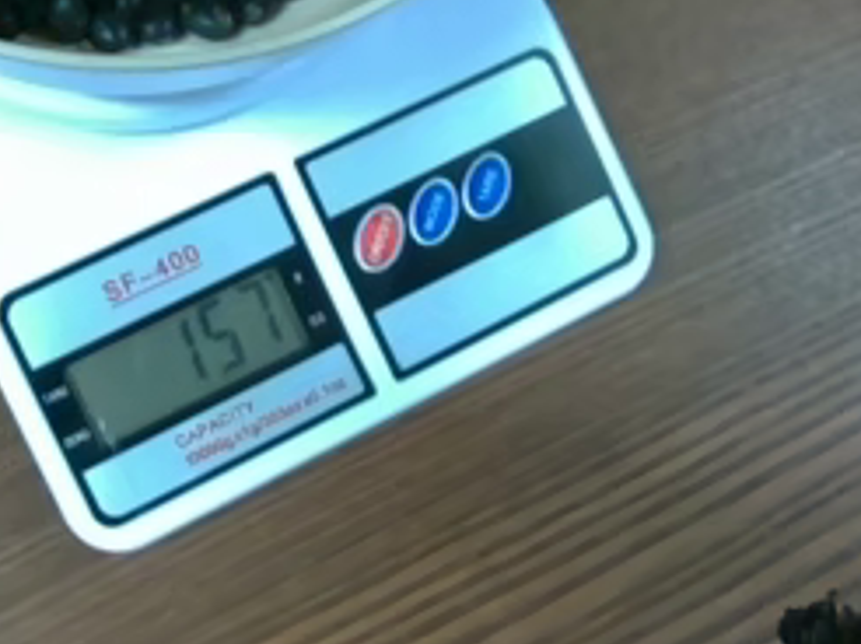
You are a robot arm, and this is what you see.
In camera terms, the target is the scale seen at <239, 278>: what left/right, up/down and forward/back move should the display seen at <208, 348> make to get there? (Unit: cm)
0.7 centimeters to the right; 1.6 centimeters up; 0.2 centimeters forward
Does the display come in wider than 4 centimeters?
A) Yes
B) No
B) No
